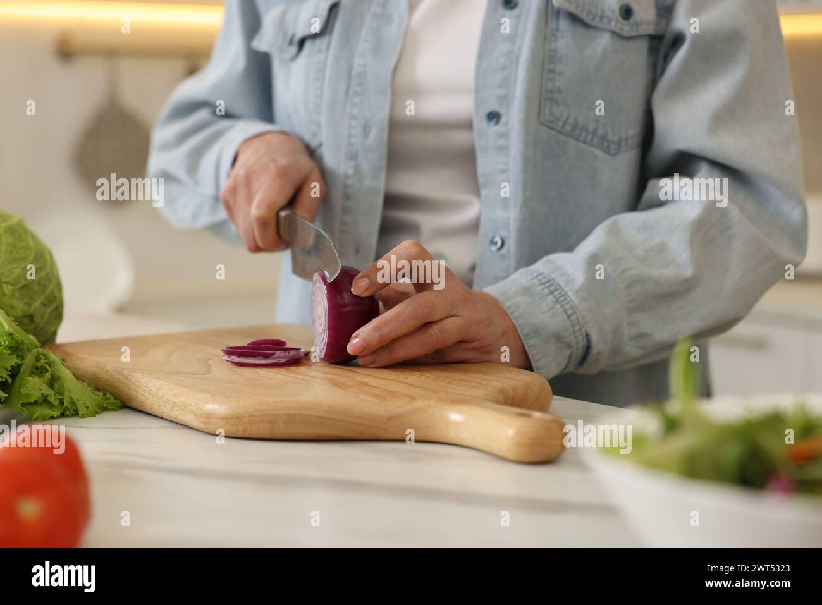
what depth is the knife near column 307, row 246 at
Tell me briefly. About 108.0 cm from the camera.
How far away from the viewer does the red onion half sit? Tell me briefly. I'd estimate 99.6 cm.
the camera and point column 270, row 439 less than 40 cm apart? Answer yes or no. No.
